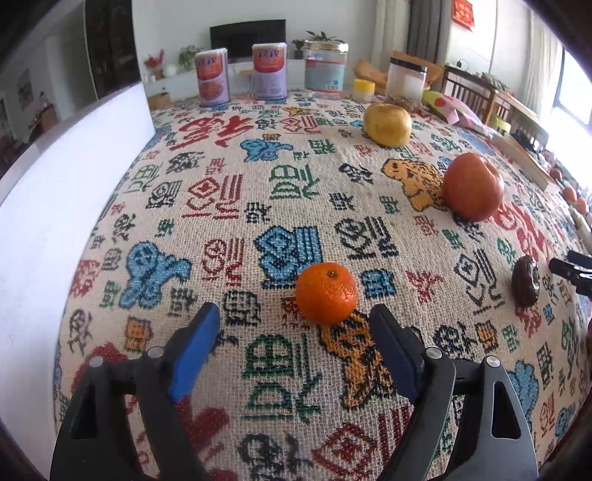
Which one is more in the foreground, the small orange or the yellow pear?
The small orange

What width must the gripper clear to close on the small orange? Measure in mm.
31 millimeters

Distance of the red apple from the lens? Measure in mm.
154 millimeters

